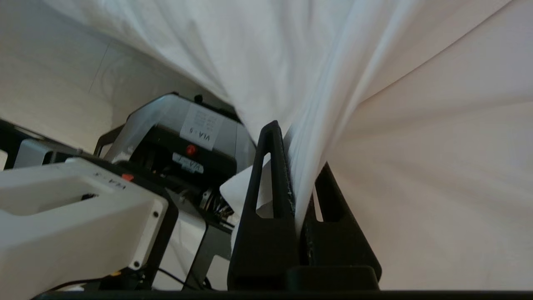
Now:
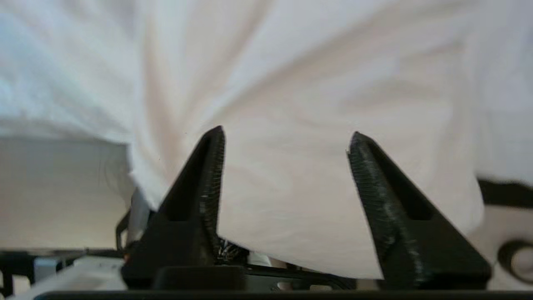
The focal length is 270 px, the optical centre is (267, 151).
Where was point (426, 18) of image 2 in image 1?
out of view
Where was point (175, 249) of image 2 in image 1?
on the gripper
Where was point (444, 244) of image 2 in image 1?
on the gripper
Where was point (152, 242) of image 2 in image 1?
on the gripper
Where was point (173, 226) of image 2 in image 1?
on the gripper
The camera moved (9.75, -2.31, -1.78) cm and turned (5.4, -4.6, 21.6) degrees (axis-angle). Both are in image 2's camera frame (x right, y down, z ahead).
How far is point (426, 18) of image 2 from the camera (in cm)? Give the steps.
Match in image 1: out of view, so can't triangulate
Depth by eye ≈ 23.5 cm
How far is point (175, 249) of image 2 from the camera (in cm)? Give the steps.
Match in image 1: it moves with the camera, so can't triangulate
Depth by eye ≈ 6.6 cm
